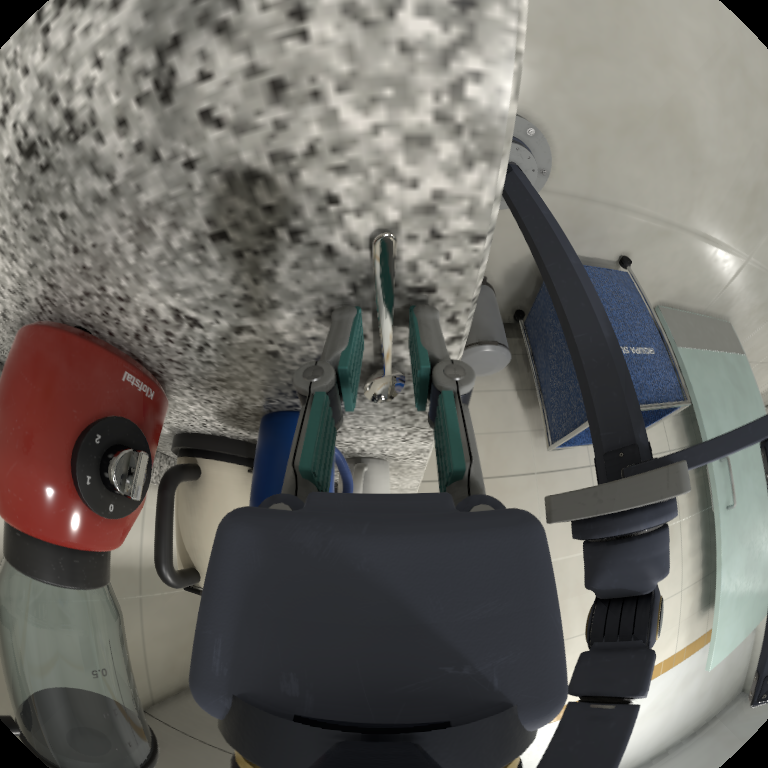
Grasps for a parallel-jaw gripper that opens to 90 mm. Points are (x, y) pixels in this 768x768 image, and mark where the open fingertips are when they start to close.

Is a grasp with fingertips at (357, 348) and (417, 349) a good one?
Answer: Yes

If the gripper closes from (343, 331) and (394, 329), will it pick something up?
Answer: No

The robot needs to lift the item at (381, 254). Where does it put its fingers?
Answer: [[364, 348], [412, 345]]

